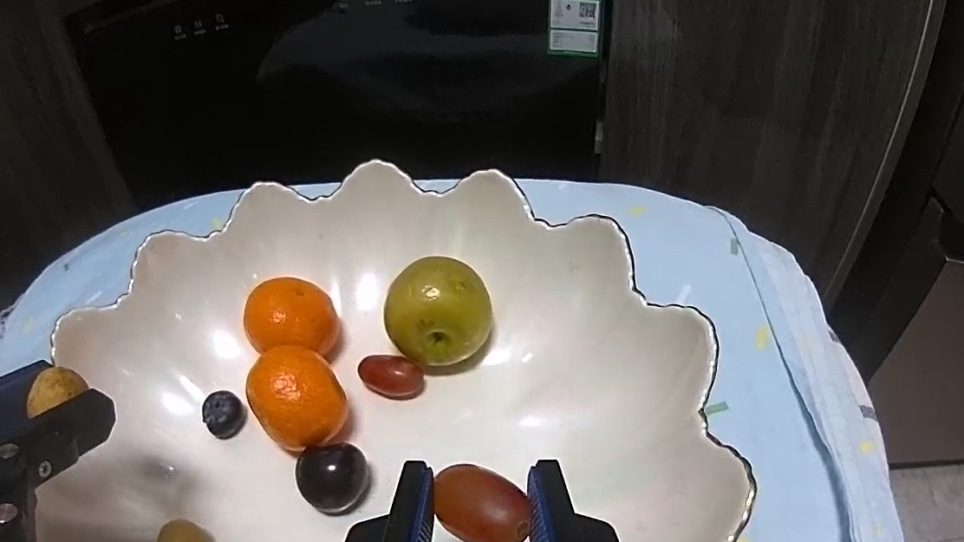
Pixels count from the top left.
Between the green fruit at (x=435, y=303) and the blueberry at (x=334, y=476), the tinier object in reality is the blueberry.
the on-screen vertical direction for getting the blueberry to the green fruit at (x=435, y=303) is up
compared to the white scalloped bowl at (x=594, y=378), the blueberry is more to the left in this shot.
